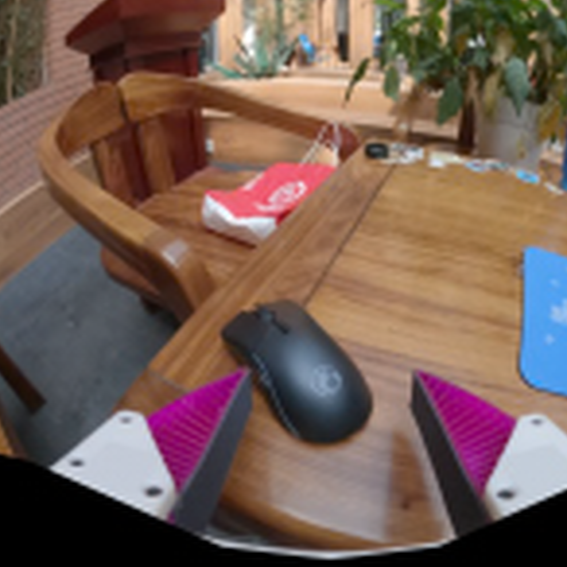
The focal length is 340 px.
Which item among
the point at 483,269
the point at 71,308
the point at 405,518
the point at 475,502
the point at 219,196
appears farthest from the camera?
the point at 71,308

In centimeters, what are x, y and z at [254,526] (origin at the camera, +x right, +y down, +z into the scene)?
(-2.5, 15.5, 17.4)

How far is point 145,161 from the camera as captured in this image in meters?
0.88

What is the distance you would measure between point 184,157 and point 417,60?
4.060 ft

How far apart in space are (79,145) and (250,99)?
47.7cm

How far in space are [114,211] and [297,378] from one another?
0.38m

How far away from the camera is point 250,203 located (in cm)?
71.6

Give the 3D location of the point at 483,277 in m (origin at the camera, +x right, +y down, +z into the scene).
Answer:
(0.197, -0.002, 0.297)

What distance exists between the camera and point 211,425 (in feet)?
0.36

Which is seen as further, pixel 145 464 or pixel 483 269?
pixel 483 269

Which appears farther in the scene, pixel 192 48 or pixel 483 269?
pixel 192 48

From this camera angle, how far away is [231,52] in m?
4.47

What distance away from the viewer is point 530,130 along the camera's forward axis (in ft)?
2.35

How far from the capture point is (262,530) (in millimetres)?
172

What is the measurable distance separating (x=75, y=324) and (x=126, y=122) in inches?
28.93

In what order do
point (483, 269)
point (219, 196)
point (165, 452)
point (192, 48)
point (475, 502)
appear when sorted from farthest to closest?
point (192, 48), point (219, 196), point (483, 269), point (165, 452), point (475, 502)

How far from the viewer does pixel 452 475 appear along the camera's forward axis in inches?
3.23

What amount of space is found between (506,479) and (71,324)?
1322mm

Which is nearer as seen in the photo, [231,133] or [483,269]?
[483,269]

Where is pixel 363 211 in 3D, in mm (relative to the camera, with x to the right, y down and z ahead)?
(98, -89, 409)

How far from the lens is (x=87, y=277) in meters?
1.28

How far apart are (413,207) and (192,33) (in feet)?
4.96

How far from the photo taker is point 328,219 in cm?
39.9
